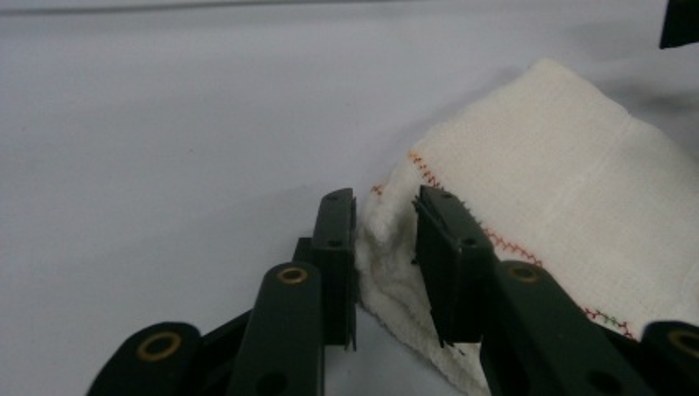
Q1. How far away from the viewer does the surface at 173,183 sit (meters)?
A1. It's roughly 0.112 m from the lens.

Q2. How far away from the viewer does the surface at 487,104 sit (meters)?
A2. It's roughly 0.131 m from the lens.

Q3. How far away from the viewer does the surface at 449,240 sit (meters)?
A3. It's roughly 0.075 m from the lens.

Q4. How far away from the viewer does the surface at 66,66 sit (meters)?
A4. It's roughly 0.122 m from the lens.

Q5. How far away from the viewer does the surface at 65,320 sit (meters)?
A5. It's roughly 0.090 m from the lens.

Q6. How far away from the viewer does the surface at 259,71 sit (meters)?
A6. It's roughly 0.140 m from the lens.

